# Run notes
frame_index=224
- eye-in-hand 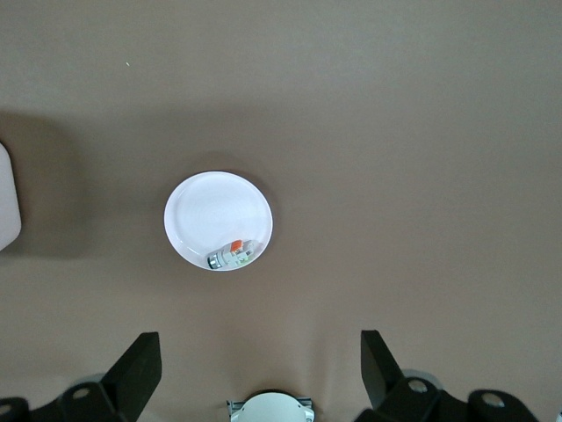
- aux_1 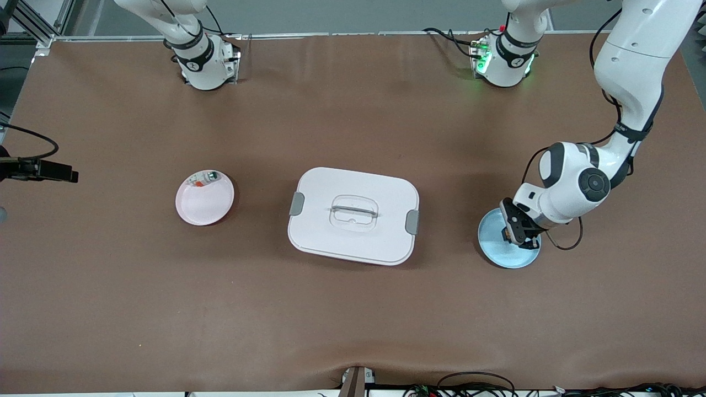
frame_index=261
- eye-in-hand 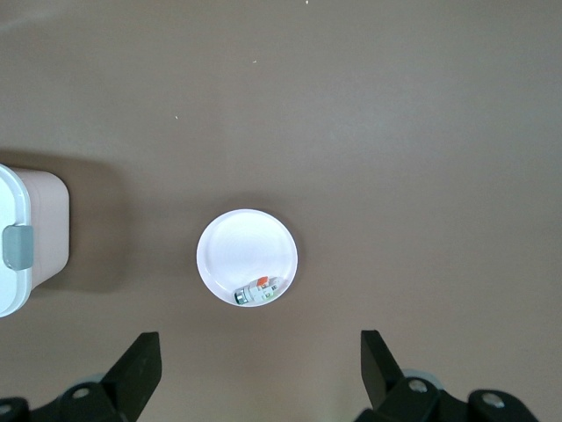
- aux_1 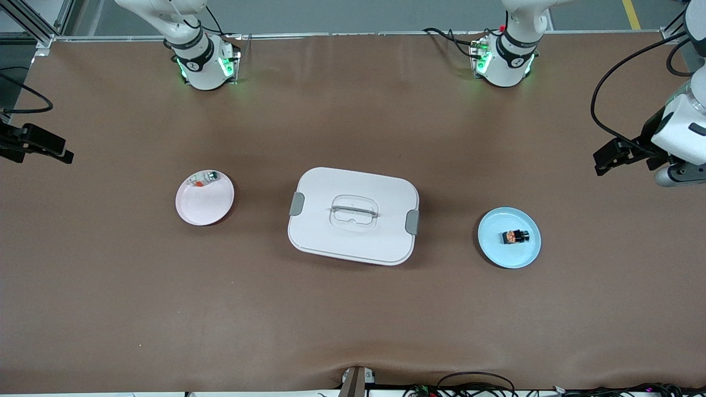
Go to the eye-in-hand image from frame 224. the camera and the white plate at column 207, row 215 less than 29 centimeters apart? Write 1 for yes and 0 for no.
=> 0
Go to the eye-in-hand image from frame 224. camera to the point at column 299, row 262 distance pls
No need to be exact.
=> Approximately 63 centimeters.
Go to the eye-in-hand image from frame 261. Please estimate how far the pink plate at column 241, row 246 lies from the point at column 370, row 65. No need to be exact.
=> It comes to 39 centimeters.
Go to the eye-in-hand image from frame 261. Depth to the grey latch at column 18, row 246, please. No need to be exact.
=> Around 48 centimeters.
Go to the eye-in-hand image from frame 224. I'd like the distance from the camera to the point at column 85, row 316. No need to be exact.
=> It's about 66 centimeters away.
